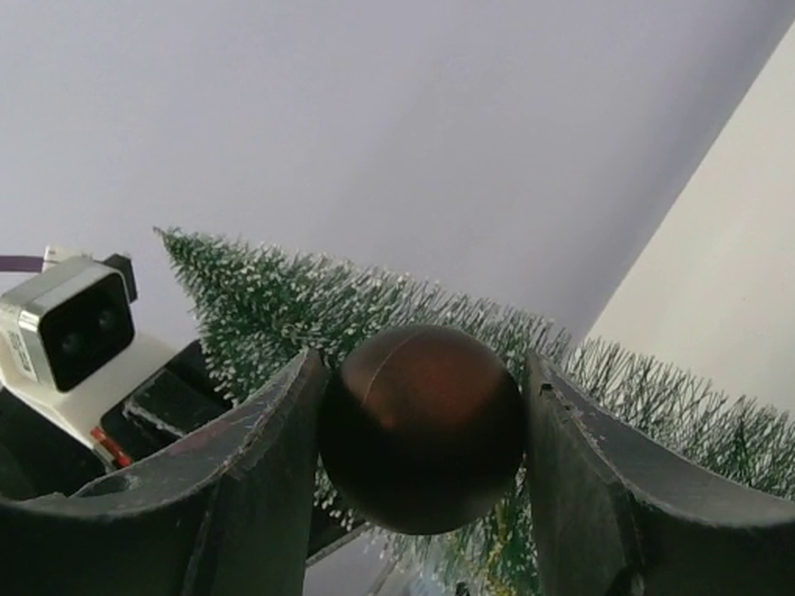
Query: Verify: width of the dark red bauble > 2.1 cm?
Result: Yes.
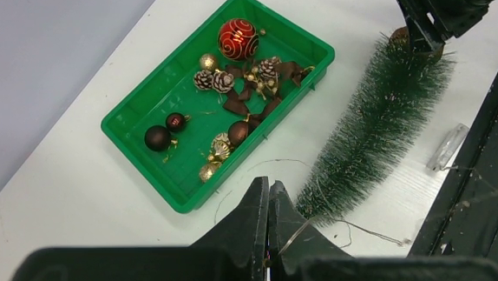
Query: Verify: width of the red glitter ball > 10 cm?
Result: No.
